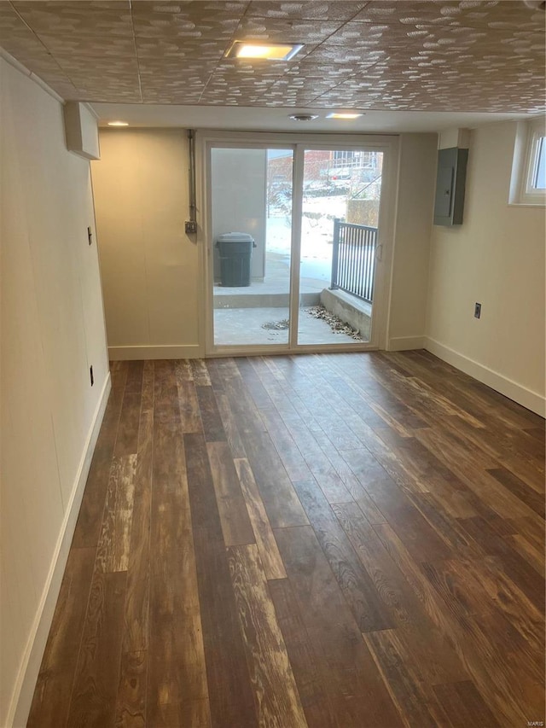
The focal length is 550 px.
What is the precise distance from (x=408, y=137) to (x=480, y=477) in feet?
11.2

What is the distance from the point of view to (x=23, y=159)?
6.71 feet

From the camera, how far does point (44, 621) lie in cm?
188

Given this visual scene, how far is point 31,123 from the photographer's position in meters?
2.21

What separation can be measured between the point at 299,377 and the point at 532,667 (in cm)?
313

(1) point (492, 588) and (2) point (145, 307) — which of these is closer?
(1) point (492, 588)

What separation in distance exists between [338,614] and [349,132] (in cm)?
428

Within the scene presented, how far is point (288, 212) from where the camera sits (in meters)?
5.18

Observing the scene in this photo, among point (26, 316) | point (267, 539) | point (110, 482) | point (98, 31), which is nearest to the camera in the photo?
point (98, 31)

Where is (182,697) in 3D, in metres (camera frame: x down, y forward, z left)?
(1.04, 1.69, 0.28)

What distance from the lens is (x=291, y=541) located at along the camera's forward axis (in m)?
2.46

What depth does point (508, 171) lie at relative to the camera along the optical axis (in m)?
4.15

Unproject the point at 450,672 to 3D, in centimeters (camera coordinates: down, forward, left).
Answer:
(102, 180, -59)

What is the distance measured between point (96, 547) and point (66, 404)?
2.22 feet

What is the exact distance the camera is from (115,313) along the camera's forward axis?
5078 millimetres

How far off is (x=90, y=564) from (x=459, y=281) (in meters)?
3.93

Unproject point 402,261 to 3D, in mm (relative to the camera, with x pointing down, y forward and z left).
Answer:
(-1012, 5391, -1277)

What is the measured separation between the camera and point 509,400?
421cm

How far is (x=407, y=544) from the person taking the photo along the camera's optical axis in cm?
244

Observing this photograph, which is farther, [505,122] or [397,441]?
[505,122]

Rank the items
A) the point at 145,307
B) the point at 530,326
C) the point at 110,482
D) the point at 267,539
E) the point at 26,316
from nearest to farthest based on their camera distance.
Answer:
the point at 26,316, the point at 267,539, the point at 110,482, the point at 530,326, the point at 145,307

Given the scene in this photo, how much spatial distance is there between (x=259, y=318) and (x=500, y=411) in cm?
247

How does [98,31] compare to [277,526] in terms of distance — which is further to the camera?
[277,526]
